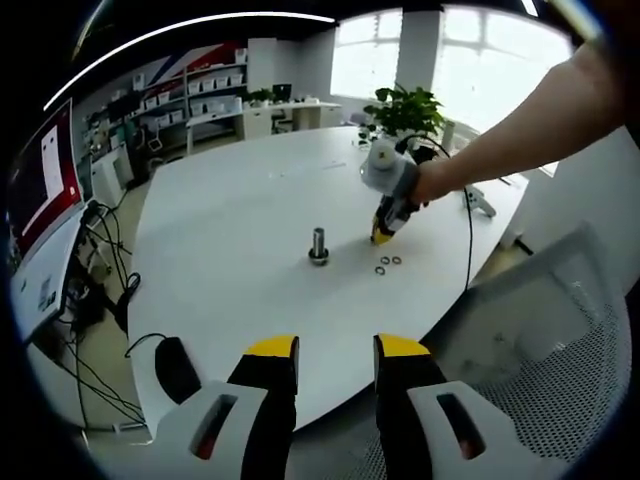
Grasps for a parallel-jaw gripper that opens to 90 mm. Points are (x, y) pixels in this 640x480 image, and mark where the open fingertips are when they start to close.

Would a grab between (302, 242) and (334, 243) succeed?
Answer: Yes

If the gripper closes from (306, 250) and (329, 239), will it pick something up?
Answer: Yes

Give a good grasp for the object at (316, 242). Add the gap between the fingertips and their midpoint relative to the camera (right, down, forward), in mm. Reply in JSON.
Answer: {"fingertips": [[307, 247], [329, 245]], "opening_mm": 37, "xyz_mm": [-22, 5, 363]}

